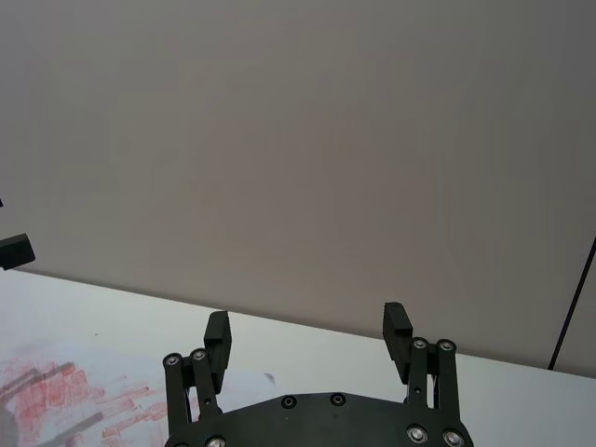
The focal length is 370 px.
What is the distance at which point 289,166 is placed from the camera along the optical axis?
0.385 metres

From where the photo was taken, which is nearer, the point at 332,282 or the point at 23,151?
the point at 332,282

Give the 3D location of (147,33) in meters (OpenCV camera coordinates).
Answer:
(-0.150, -0.192, 0.367)

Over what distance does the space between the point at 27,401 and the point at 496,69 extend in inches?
20.19

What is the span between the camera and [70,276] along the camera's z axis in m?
0.551

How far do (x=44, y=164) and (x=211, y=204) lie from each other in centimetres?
24.2

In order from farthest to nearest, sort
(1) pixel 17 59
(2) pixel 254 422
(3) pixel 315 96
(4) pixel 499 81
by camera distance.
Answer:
(1) pixel 17 59, (3) pixel 315 96, (4) pixel 499 81, (2) pixel 254 422

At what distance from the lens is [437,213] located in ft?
1.193

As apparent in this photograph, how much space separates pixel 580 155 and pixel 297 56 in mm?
260

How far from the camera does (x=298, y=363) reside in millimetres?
403

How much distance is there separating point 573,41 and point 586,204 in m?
0.138

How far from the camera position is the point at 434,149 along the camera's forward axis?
0.339 metres

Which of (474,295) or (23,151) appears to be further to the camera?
(23,151)

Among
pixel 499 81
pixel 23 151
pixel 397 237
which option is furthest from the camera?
pixel 23 151

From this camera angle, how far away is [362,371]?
15.56 inches

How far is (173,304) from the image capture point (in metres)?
0.492

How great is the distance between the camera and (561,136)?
307mm

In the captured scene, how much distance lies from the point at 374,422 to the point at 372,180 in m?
0.294

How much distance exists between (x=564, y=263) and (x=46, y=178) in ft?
2.020

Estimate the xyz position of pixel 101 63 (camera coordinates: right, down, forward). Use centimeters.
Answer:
(-21.2, -17.4, 39.5)

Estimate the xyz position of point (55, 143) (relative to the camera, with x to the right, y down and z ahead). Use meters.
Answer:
(-0.303, -0.101, 0.457)

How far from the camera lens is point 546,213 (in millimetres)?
335
